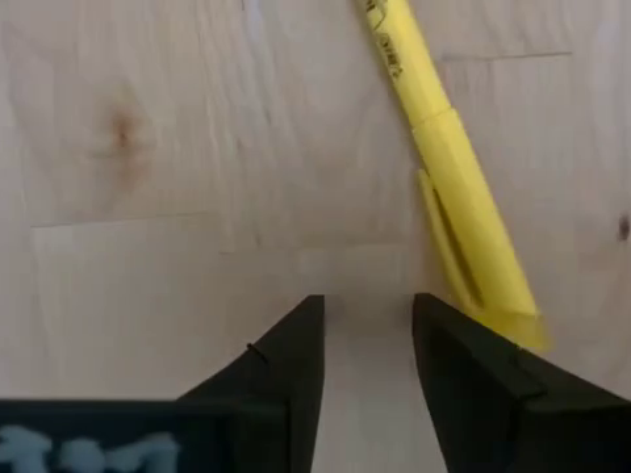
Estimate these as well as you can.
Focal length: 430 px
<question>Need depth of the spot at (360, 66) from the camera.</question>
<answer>~10.5 cm</answer>
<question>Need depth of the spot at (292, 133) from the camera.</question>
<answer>~10.6 cm</answer>
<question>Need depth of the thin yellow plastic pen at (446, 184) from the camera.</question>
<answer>~10.2 cm</answer>
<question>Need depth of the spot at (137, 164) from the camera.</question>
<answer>~10.7 cm</answer>
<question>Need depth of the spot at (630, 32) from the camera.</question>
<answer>~10.4 cm</answer>
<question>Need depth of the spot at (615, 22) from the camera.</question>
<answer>~10.4 cm</answer>
